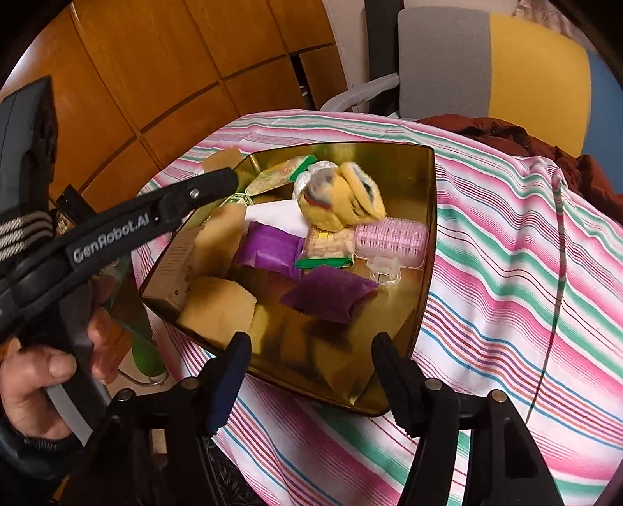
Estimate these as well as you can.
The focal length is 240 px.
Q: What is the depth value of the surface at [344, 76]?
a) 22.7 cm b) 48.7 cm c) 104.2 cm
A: c)
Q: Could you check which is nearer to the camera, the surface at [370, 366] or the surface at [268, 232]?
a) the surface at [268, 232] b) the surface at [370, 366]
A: b)
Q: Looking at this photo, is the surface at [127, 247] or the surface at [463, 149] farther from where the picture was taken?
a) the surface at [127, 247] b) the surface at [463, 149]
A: b)
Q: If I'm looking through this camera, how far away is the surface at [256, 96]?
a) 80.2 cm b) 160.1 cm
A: a)
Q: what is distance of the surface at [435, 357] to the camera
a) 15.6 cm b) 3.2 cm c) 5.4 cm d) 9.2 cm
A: a)
